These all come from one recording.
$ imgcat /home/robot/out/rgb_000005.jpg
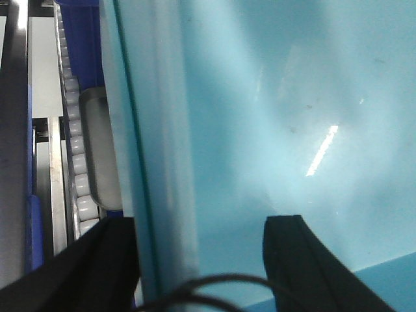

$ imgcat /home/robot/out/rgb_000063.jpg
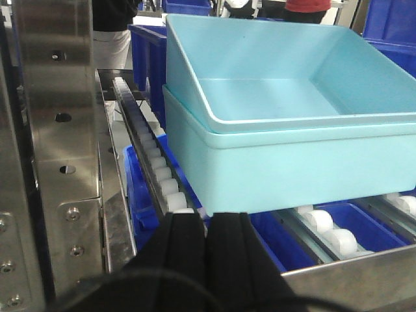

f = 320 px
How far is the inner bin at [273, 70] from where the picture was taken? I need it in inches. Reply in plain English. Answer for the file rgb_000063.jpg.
The camera is separated from the inner bin at [273, 70] by 22 inches.
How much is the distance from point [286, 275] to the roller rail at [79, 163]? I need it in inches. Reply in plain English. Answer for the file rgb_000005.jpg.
Point [286, 275] and the roller rail at [79, 163] are 18 inches apart.
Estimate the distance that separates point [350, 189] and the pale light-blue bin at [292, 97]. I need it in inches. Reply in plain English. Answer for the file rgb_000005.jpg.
Going straight from point [350, 189] to the pale light-blue bin at [292, 97] covers 3 inches.
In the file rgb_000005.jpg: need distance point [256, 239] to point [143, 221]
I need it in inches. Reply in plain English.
A string stretched from point [256, 239] to point [143, 221] would measure 5 inches.
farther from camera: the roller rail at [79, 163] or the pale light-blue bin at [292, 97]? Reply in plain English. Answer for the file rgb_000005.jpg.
From the camera's viewpoint, the farther of the roller rail at [79, 163] and the pale light-blue bin at [292, 97] is the roller rail.
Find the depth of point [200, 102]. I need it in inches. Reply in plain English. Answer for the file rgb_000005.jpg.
The picture puts point [200, 102] at a depth of 7 inches.
